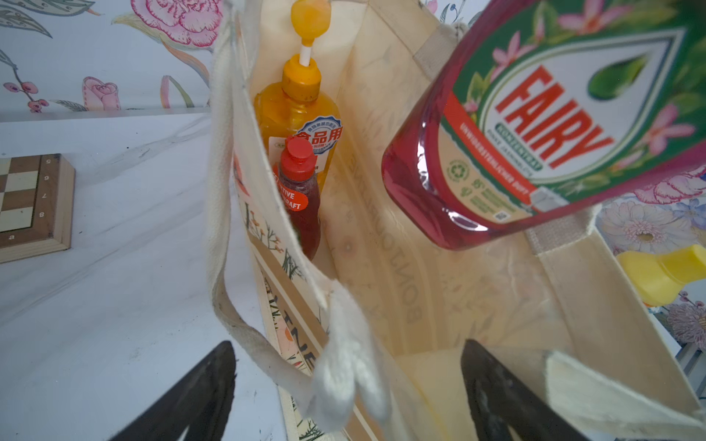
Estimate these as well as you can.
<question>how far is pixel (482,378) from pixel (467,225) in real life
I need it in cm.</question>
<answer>Approximately 7.7 cm</answer>
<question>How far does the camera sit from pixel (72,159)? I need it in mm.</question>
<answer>Approximately 356 mm</answer>
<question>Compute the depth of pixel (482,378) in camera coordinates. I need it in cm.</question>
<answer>Approximately 8.1 cm</answer>
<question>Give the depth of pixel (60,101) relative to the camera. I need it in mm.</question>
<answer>Approximately 396 mm</answer>
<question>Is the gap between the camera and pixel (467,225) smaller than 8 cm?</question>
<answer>No</answer>
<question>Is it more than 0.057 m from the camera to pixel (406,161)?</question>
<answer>Yes</answer>
